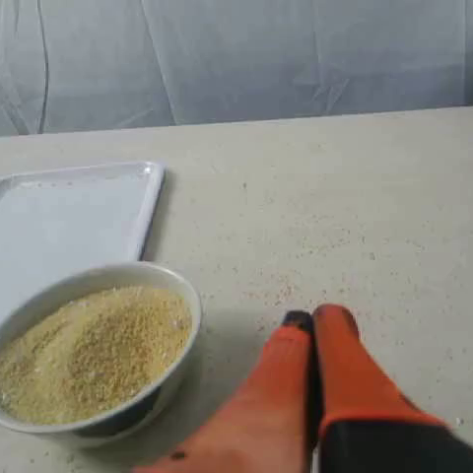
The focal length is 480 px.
**Question:** Which way, and how far, should the hand shift sideways to be centered on the white tray located at 79,211 in centimetres? Roughly is fine.
**Answer:** Left by 23 centimeters.

**Question:** How far ahead of your fingertips is the white tray located at 79,211, counting only the way the gripper faces in centimetres? Roughly is fine.
**Answer:** Roughly 37 centimeters.

